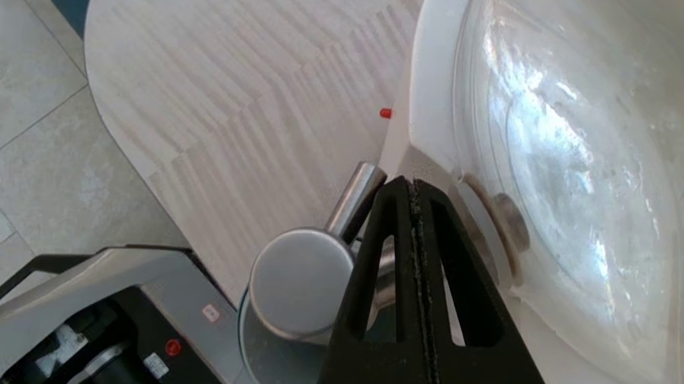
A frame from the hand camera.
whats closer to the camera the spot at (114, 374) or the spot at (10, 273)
the spot at (114, 374)
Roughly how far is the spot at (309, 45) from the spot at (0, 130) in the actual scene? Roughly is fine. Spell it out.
one hundred twenty-four centimetres
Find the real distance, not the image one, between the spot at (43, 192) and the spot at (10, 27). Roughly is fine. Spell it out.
forty-seven centimetres
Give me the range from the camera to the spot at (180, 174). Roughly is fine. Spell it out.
forty-one centimetres
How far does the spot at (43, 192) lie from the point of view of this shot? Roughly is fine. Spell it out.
one hundred twenty-seven centimetres
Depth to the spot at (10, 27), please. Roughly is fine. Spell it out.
one hundred thirty-six centimetres
